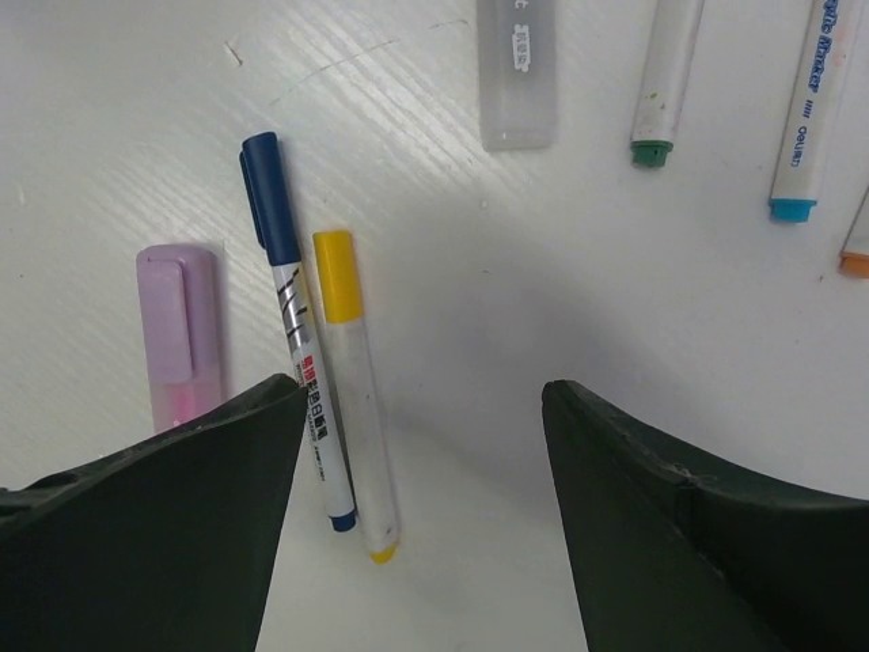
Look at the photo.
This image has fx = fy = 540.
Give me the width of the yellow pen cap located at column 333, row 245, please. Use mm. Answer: 13
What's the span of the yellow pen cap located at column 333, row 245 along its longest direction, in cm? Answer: 3.0
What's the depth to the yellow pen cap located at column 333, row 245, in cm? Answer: 17.5
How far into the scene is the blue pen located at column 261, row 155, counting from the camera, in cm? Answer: 16.7
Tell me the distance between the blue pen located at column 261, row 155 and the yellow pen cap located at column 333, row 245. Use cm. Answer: 3.5
